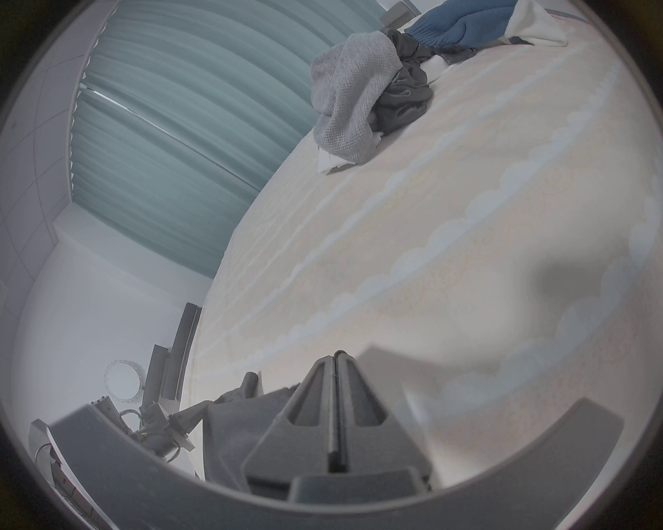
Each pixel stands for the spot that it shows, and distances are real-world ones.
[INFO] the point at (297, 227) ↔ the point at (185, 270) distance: 260.1 cm
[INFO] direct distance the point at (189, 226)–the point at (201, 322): 144.0 cm
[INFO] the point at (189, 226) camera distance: 159.9 cm
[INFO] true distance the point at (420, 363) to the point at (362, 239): 10.1 cm
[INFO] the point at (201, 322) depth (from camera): 72.4 cm
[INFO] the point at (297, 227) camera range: 26.8 cm
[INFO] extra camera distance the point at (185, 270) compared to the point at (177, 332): 35.7 cm
